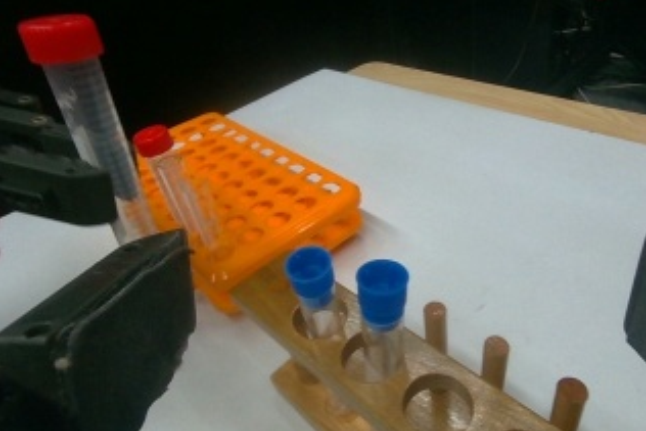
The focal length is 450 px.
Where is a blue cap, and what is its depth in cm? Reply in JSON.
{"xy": [383, 276], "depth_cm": 14.1}
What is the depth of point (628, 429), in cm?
21.0
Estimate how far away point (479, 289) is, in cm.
29.0
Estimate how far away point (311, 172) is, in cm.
34.6
